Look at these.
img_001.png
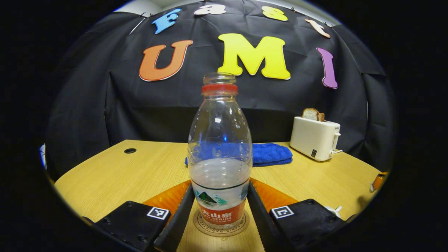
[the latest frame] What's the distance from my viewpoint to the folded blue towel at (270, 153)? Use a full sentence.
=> In camera coordinates, the folded blue towel at (270, 153) has a depth of 334 millimetres.
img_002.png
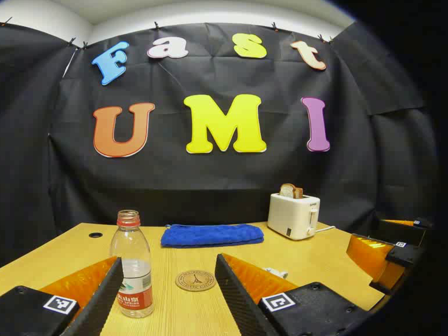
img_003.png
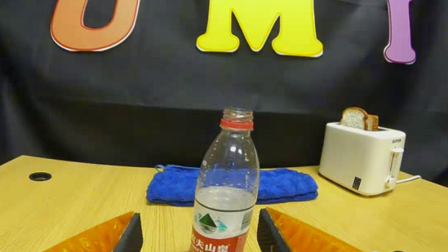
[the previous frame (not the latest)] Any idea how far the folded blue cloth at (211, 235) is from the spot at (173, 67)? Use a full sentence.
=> Measured in 3D, the distance from the folded blue cloth at (211, 235) to the spot at (173, 67) is 831 millimetres.
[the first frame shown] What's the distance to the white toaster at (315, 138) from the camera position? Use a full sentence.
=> The range from the camera to the white toaster at (315, 138) is 333 millimetres.
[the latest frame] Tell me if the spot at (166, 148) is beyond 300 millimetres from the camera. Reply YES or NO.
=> YES
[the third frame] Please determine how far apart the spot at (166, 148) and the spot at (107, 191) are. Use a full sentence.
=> The segment joining the spot at (166, 148) and the spot at (107, 191) has a length of 206 millimetres.
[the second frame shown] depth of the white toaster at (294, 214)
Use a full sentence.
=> The white toaster at (294, 214) appears at a camera distance of 570 millimetres.
